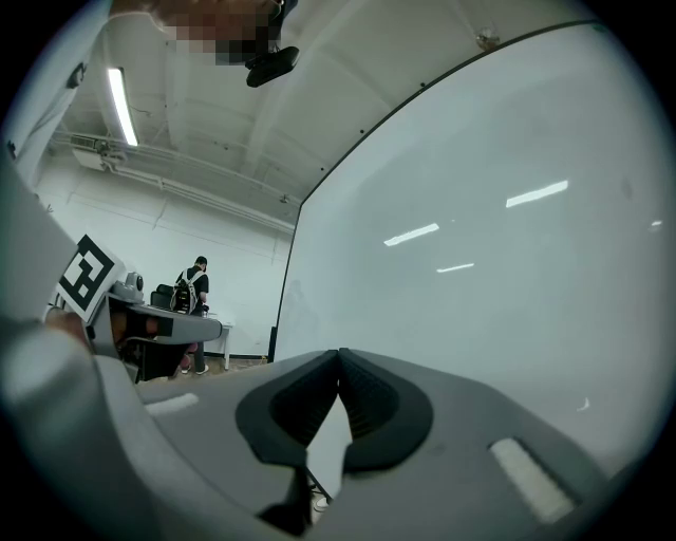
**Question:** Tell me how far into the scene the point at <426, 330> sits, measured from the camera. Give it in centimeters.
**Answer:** 15.0 cm

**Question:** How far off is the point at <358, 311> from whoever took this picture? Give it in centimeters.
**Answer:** 24.2 cm

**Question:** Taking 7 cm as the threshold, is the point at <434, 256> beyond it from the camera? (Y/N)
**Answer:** Y

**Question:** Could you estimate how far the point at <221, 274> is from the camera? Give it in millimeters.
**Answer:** 2455 mm

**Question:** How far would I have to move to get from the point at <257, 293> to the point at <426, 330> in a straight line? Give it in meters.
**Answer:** 3.115 m

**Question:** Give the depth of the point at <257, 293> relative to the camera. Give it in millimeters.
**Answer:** 2782 mm

